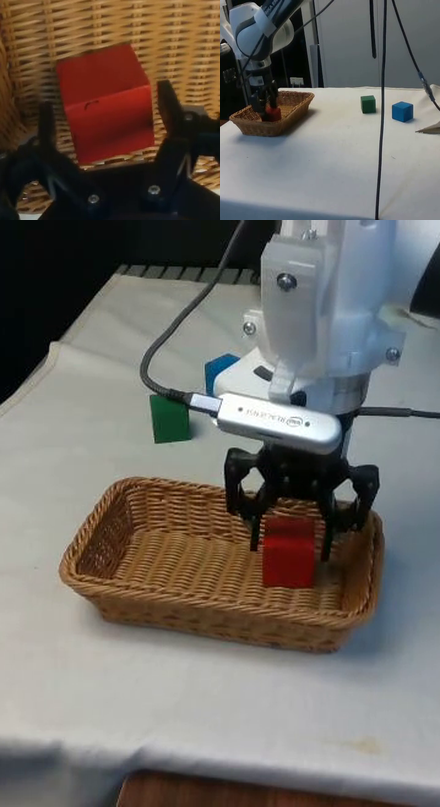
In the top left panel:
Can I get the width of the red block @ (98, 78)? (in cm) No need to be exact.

Probably around 5 cm.

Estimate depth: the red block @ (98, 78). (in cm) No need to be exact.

About 24 cm from the camera.

